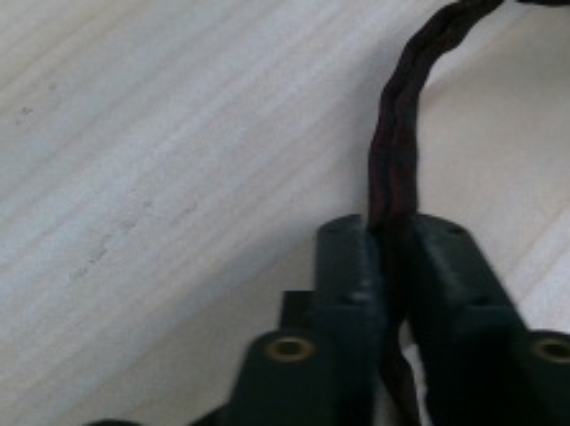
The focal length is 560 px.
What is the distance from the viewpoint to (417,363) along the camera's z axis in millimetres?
91

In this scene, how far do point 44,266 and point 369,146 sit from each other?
7.0 cm

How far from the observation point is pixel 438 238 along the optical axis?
8.3cm

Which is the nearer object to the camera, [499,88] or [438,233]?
[438,233]

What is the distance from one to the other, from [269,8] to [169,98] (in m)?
0.03

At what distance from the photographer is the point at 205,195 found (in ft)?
0.38

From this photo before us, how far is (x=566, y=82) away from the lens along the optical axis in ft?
0.38

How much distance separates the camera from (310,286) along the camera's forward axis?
0.11 m

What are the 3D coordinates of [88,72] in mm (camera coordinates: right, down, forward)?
(-41, -29, 122)

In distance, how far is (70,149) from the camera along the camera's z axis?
0.392ft

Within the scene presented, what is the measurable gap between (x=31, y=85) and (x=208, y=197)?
0.04m

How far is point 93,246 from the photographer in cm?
11.6

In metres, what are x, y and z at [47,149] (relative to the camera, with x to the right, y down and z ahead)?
(-0.048, -0.013, 0.120)

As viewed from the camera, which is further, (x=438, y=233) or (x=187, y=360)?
(x=187, y=360)

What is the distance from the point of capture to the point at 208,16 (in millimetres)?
123

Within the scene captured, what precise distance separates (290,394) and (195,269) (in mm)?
57

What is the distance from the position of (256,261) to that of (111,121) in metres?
0.04

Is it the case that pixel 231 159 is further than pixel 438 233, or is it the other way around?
pixel 231 159

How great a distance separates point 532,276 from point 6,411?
0.11 metres

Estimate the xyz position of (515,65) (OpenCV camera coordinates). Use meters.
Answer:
(0.050, -0.032, 0.117)

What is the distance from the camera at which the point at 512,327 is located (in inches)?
2.64
